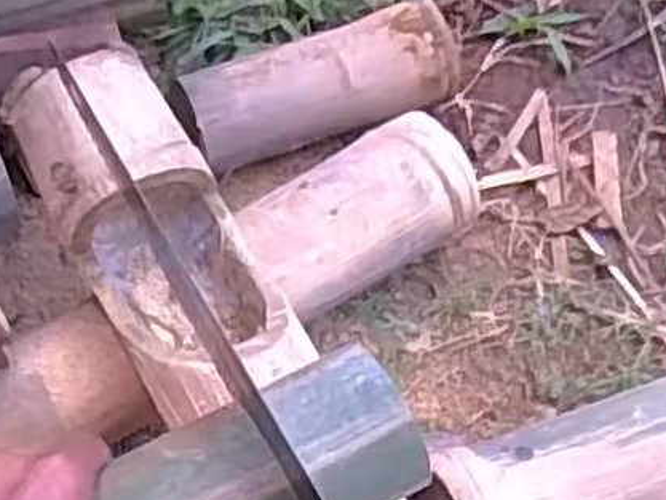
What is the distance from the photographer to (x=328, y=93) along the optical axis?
74.6 centimetres

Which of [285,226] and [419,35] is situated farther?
[419,35]

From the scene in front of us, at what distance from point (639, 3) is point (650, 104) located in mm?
93

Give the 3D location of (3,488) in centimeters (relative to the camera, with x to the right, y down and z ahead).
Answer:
(-13.0, 9.4, 39.6)

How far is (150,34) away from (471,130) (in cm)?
26.2

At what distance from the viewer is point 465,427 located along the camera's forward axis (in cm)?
70.3

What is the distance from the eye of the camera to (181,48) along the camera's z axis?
2.640 feet

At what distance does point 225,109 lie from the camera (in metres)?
0.71

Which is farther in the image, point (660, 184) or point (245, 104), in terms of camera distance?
point (660, 184)

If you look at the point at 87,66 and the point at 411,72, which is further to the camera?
the point at 411,72

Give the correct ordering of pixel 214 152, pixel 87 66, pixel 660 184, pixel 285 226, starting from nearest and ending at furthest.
pixel 87 66 → pixel 285 226 → pixel 214 152 → pixel 660 184

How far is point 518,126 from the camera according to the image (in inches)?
32.37

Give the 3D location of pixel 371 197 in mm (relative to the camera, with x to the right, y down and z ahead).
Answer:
(24, -33, 665)

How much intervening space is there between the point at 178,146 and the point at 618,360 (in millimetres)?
349

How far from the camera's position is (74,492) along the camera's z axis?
402 millimetres

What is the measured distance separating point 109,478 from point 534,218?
17.61 inches

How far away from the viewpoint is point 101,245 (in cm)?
59.0

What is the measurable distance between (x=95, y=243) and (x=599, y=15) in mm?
481

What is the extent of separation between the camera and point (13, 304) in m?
0.69

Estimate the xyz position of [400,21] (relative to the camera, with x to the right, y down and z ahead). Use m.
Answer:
(0.047, -0.164, 0.764)

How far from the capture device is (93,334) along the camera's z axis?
1.980 feet

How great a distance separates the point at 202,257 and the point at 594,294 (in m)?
0.30

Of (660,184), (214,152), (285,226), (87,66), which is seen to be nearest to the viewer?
(87,66)
